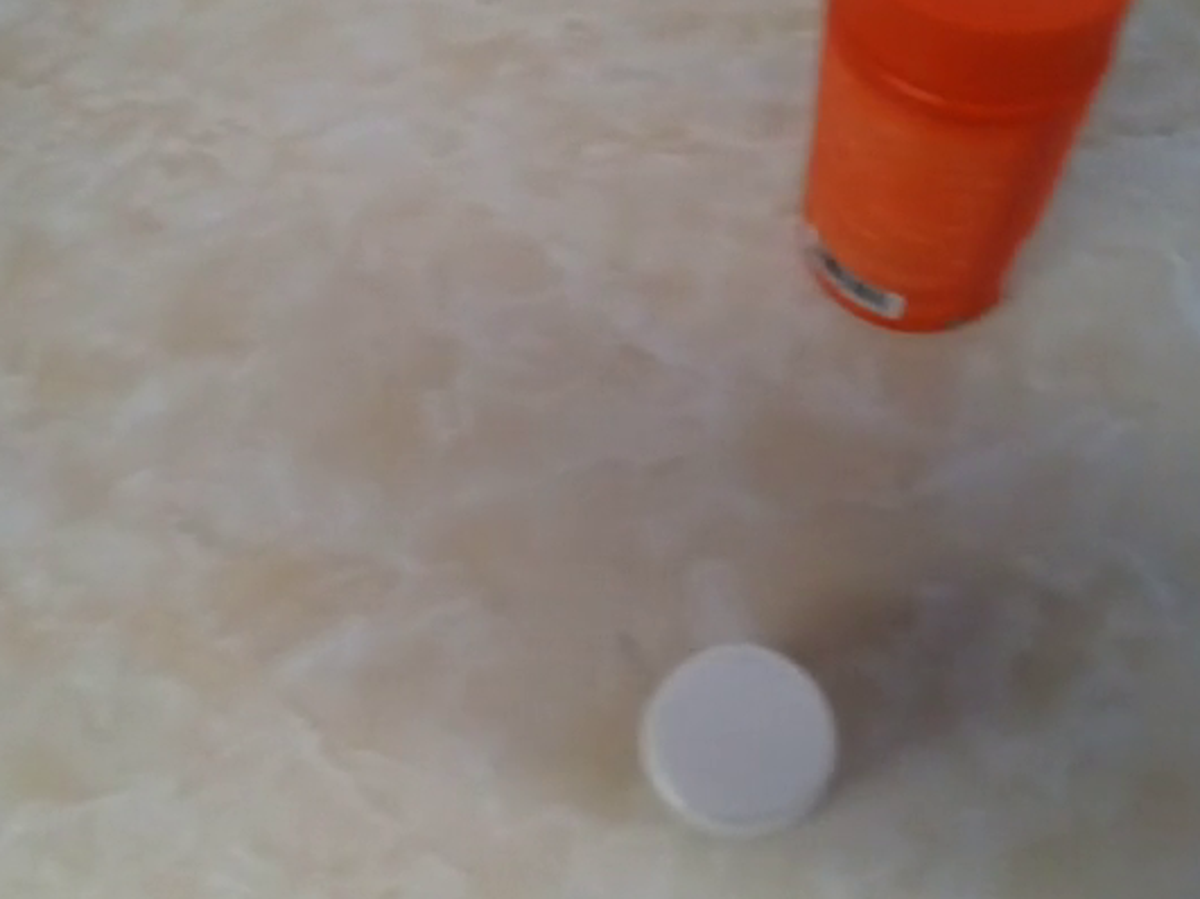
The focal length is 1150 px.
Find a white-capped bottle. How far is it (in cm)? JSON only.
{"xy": [740, 737], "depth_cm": 17.7}
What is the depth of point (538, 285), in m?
0.28
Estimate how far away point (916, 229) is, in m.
0.22
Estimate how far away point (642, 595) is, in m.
0.25
